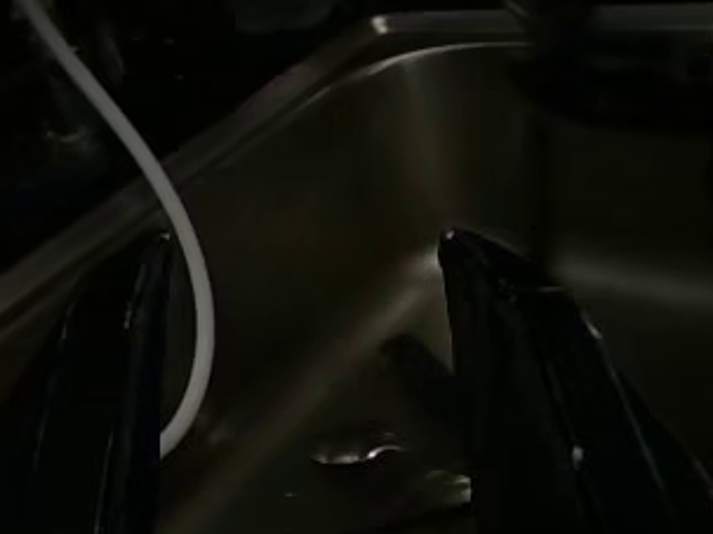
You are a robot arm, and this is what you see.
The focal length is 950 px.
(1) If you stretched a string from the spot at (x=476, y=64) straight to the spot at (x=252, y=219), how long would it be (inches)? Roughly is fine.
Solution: 8
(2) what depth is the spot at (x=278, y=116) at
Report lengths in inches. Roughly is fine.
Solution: 25
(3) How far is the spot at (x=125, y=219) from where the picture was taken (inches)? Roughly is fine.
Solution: 22
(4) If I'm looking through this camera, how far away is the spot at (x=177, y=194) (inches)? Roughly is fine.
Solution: 23
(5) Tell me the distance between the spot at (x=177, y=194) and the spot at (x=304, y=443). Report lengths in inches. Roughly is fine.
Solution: 8
